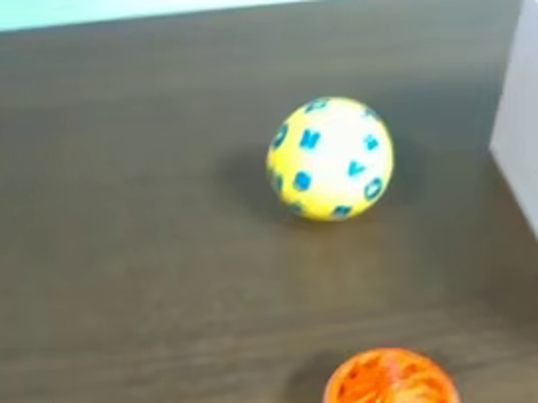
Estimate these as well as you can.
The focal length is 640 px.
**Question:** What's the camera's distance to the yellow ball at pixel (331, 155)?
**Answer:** 321mm

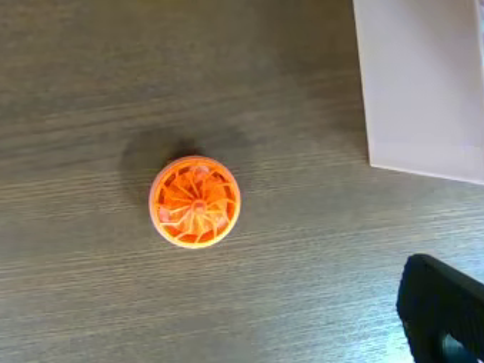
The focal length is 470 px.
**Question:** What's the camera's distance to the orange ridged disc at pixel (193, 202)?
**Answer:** 258mm

